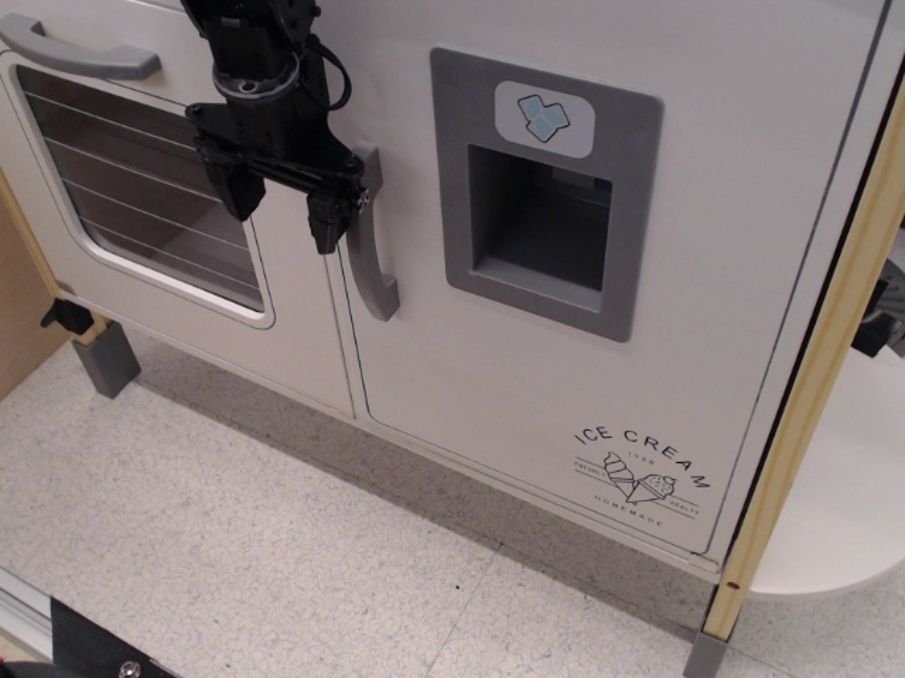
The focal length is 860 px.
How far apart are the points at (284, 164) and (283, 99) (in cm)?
4.2
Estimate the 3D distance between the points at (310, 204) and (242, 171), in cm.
6.0
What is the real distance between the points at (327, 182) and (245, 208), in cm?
7.8
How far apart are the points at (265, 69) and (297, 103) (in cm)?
3.6
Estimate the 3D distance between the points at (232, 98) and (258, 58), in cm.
2.3
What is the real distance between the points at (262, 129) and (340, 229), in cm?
8.3
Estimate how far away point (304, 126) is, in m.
0.429
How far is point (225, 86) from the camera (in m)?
0.388
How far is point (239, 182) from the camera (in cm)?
47.2
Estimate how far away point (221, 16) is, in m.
0.362
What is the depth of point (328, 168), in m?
0.423
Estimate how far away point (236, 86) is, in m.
0.388
